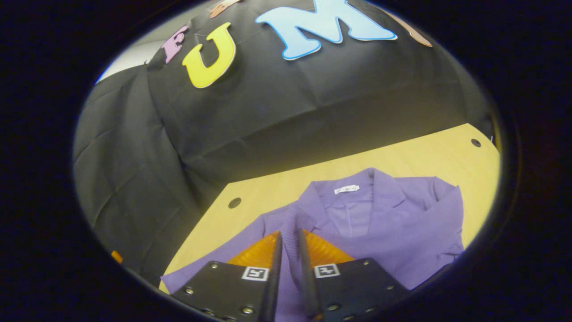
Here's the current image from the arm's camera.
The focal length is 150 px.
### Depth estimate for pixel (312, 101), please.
~13.3in

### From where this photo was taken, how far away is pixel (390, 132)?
~12.4in

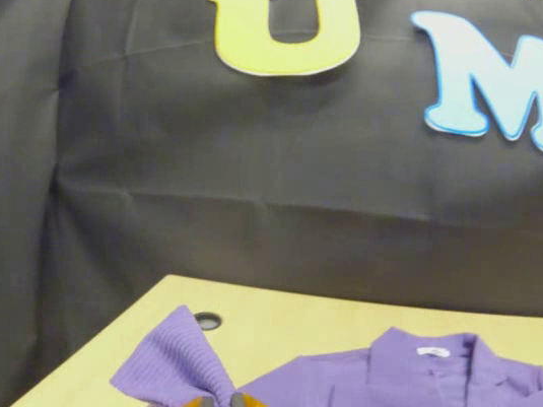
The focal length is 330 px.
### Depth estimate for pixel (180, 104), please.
~27.9in

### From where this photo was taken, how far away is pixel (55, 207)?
~32.8in

